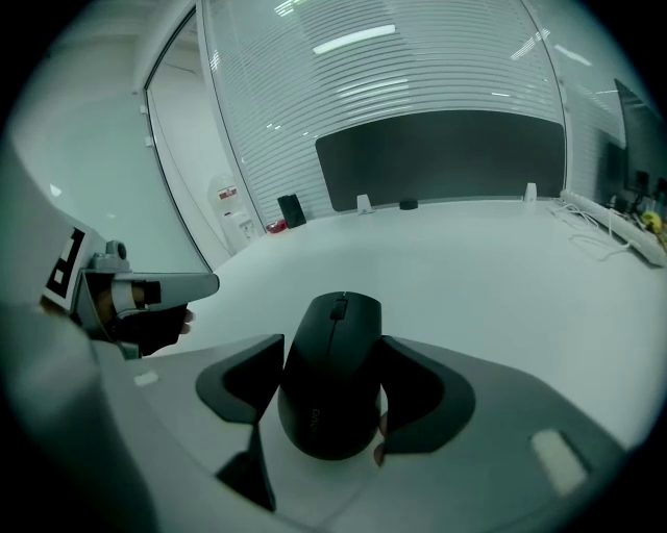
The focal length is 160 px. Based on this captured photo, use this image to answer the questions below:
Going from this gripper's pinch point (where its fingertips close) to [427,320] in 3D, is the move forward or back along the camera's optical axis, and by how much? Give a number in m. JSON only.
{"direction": "forward", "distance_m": 0.029}

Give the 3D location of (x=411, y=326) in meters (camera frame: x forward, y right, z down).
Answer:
(0.136, 0.074, 0.063)

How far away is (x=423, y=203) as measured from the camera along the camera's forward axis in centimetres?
40.5

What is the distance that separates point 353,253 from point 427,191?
0.993 ft

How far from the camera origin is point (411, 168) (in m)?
0.36

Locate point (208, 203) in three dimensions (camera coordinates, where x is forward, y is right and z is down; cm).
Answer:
(138.8, -134.5, -62.6)

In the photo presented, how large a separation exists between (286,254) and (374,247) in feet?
0.68

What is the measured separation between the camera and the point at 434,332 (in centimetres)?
12.2

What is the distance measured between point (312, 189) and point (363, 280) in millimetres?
433

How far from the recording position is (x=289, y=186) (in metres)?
0.55

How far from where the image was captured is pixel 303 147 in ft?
1.47

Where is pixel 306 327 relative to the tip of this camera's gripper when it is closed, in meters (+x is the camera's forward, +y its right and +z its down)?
(-0.003, -0.011, -0.007)

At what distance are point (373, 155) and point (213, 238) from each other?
5.878 ft

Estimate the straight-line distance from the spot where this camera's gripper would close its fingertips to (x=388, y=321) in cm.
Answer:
7.6

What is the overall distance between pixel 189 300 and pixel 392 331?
19.4 cm

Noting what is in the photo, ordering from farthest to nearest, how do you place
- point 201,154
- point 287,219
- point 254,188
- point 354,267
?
point 201,154 > point 254,188 > point 287,219 > point 354,267

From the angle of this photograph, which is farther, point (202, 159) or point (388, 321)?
point (202, 159)

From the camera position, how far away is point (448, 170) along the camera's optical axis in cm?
32.5

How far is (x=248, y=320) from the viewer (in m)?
0.21

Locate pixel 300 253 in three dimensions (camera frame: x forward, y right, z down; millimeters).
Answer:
(348, -73, -18)

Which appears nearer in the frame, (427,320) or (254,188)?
(427,320)

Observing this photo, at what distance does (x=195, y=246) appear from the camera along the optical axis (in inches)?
42.79

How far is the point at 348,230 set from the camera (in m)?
0.39

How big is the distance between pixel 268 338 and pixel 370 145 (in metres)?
0.47

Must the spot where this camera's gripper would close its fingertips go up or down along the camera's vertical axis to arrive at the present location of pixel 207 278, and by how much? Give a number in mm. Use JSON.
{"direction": "up", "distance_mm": 36}

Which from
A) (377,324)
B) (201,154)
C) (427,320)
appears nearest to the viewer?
(377,324)
